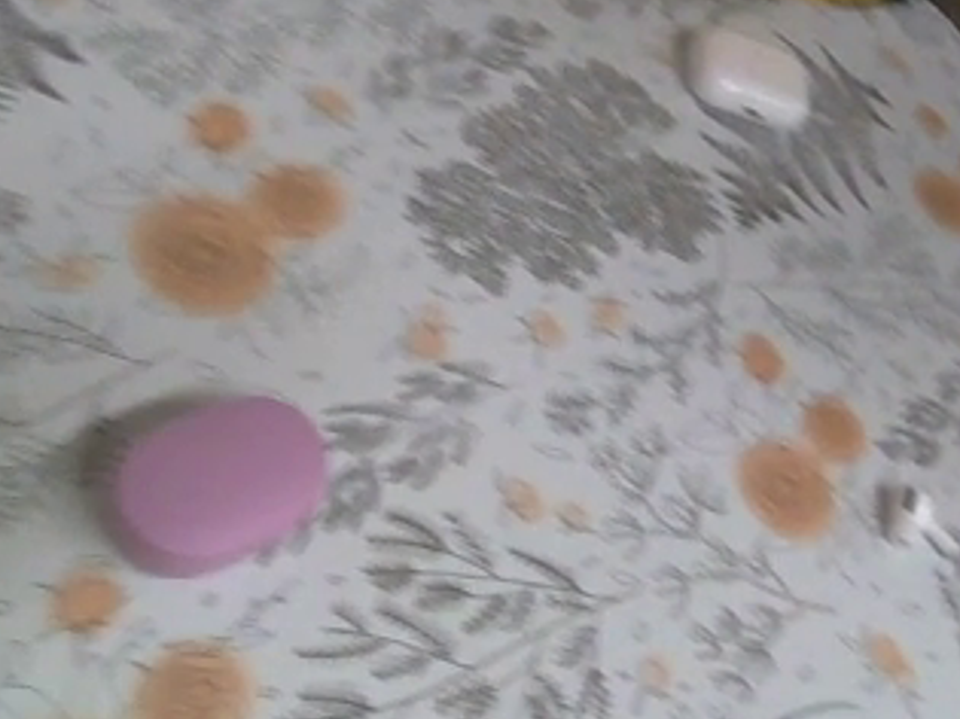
What would you say the width of the pink case is?
A: 0.8 inches
B: 1.6 inches
C: 0.4 inches
B: 1.6 inches
Checking: how far is the pink case at (x=220, y=485) from the short stem at (x=918, y=522)?
A: 10.0 inches
B: 5.0 inches
C: 20.1 inches
D: 40.5 inches
A: 10.0 inches
The pink case — real length?
A: 1.6 inches
B: 1.1 inches
C: 2.3 inches
C: 2.3 inches
Which of the short stem and the pink case is at the front, depth-wise?
A: the short stem
B: the pink case
B: the pink case
